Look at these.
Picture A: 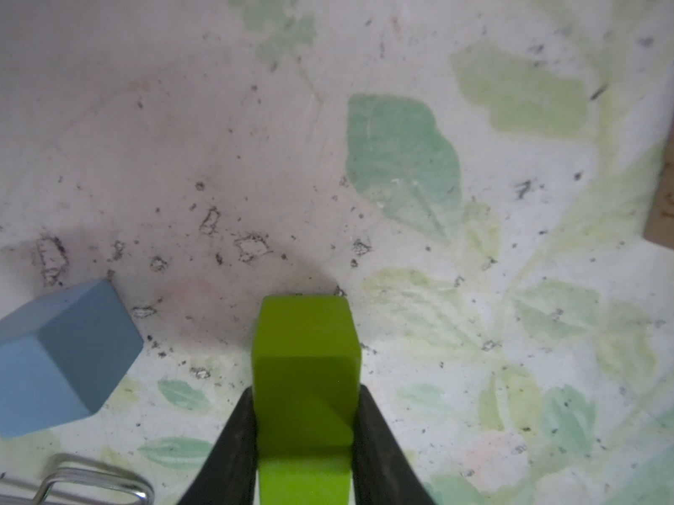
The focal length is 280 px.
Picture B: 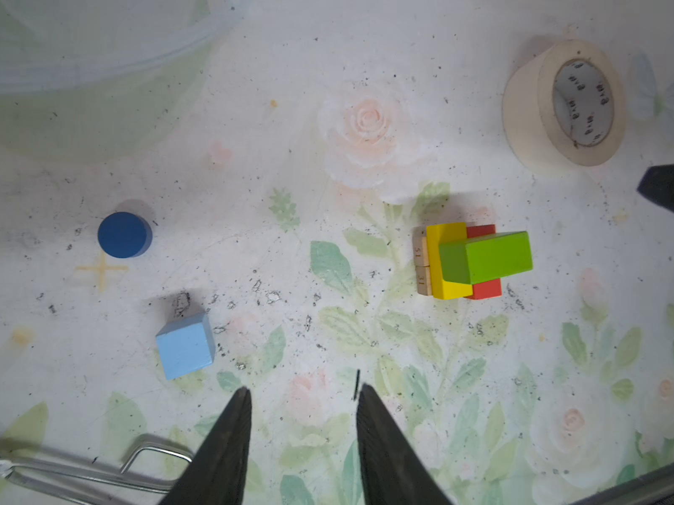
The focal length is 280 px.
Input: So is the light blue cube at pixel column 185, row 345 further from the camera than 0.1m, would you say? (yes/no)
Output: Yes
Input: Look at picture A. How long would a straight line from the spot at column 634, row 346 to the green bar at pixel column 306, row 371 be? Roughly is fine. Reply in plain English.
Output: Best guess: 0.14m.
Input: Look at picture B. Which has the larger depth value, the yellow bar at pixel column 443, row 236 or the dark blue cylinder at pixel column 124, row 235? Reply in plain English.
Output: The yellow bar is more distant.
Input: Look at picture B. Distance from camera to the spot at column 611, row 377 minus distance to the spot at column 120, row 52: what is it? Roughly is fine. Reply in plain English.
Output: 0.17m behind.
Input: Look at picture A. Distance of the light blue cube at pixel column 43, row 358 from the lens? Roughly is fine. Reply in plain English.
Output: Approximately 0.07m.
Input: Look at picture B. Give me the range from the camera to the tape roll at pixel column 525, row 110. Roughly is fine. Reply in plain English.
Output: Somewhere near 0.29m.
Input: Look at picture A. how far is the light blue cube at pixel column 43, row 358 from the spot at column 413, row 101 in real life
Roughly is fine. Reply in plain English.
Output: About 0.12m.
